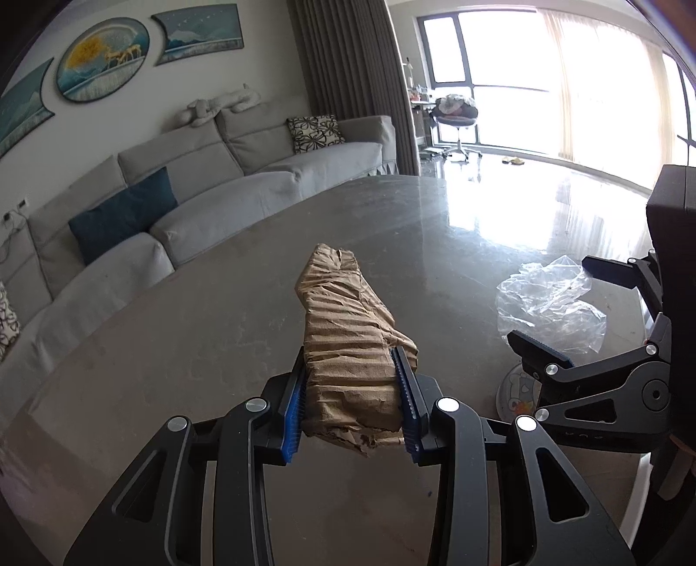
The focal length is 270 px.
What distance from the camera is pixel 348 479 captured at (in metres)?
0.140

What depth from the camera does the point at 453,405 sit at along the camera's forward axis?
69 mm

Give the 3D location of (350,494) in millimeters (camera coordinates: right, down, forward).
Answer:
(1, 124, 131)

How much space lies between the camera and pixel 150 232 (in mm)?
1069

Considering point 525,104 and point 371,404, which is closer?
point 371,404

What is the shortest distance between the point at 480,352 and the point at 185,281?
0.453 metres

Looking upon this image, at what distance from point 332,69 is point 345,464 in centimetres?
261.8

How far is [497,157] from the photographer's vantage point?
2639 mm

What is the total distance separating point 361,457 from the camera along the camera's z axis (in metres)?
0.151

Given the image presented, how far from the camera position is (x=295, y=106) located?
186.7 centimetres

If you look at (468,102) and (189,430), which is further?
(468,102)

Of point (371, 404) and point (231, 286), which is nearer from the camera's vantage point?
point (371, 404)

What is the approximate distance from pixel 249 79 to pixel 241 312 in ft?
7.416

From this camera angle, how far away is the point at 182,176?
129.6 cm

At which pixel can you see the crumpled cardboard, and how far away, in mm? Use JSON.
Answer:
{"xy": [348, 330], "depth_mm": 96}

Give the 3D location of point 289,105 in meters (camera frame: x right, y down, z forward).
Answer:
(-0.502, -1.581, 1.819)

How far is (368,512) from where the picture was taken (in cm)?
12.0

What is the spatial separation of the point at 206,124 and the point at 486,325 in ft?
6.479
